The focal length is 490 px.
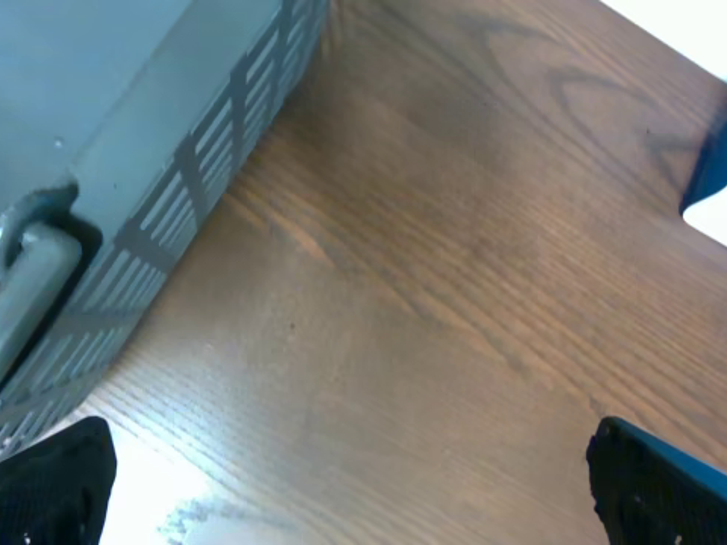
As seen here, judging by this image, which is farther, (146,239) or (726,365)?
(726,365)

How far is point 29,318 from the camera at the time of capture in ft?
0.440

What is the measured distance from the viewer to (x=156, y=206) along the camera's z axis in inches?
7.01

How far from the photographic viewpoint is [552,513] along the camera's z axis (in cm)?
39.6

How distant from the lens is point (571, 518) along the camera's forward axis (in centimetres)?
39.9

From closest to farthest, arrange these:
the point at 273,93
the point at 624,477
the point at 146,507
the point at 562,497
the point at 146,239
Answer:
the point at 624,477 < the point at 146,239 < the point at 273,93 < the point at 146,507 < the point at 562,497

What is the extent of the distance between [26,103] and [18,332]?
0.991ft

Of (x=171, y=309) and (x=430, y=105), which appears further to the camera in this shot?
(x=430, y=105)

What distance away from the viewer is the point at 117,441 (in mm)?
342

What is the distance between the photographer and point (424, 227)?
1.336 ft

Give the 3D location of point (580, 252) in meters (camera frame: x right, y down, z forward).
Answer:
(0.188, -0.018, 0.432)

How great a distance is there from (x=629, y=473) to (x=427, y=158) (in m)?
0.360

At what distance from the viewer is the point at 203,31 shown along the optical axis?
16.2 cm

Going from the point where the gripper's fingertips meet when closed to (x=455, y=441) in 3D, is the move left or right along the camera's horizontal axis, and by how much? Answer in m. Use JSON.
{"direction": "right", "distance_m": 0.076}

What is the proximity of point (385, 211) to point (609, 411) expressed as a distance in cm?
25.2

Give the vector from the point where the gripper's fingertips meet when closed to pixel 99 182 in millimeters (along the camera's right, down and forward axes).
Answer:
(-79, -62, 55)

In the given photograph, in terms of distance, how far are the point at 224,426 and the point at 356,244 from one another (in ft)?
0.558

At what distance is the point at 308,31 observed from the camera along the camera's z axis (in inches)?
11.00

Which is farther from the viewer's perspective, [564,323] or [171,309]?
[564,323]

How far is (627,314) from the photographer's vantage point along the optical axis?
1.421 ft

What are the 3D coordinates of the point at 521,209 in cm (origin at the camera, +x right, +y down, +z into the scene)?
(13.5, -5.4, 42.7)

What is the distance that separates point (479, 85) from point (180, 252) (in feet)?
0.974

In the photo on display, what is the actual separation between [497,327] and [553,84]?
0.229 meters

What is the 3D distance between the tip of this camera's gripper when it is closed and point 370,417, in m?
0.294

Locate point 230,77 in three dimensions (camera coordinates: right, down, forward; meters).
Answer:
(-0.047, -0.068, 0.171)

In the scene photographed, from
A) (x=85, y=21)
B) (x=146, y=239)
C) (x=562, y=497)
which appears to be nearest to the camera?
(x=146, y=239)

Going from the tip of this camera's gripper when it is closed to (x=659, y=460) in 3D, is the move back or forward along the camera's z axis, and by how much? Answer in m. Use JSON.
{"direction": "back", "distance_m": 0.021}
